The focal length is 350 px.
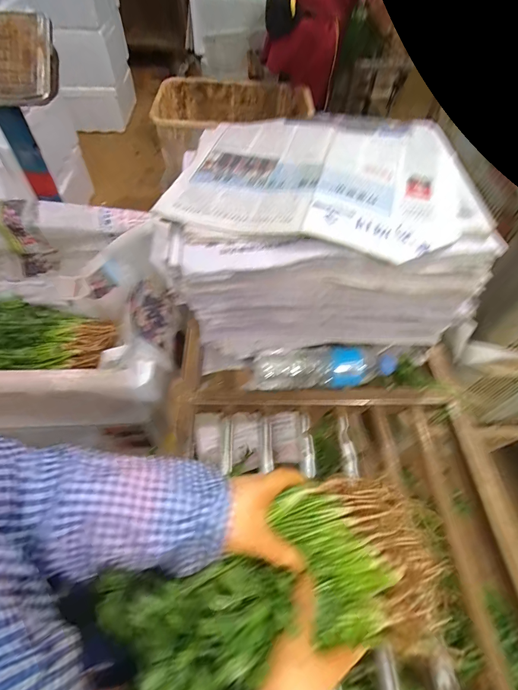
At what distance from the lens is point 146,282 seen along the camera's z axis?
0.696 metres

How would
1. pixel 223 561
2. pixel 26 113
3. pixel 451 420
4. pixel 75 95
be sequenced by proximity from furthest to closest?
1. pixel 75 95
2. pixel 26 113
3. pixel 451 420
4. pixel 223 561

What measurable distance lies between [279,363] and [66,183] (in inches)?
78.21

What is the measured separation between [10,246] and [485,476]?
103.3 cm

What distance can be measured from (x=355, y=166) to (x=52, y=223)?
695 millimetres

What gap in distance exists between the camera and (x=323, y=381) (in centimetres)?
54.2

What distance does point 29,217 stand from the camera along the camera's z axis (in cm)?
77.9

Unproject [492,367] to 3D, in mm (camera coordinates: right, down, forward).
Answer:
(495, 47, 736)

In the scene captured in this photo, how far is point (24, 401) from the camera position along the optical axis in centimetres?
58.6

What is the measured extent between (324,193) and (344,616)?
0.488 metres

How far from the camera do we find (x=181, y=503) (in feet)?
1.088

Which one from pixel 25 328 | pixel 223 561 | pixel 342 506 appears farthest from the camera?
pixel 25 328

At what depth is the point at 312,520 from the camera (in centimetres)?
39.8

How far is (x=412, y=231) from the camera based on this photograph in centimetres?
44.0

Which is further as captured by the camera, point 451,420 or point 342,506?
point 451,420

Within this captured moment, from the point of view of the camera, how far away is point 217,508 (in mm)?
341

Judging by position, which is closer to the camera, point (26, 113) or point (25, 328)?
point (25, 328)

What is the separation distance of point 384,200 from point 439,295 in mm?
151

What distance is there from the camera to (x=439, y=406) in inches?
22.20

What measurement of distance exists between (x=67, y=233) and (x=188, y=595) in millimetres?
810

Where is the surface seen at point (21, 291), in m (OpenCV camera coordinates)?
(-0.580, -0.131, 0.838)

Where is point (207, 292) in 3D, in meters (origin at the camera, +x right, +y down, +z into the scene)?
(-0.065, -0.067, 0.435)

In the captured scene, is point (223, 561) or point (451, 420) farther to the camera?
point (451, 420)
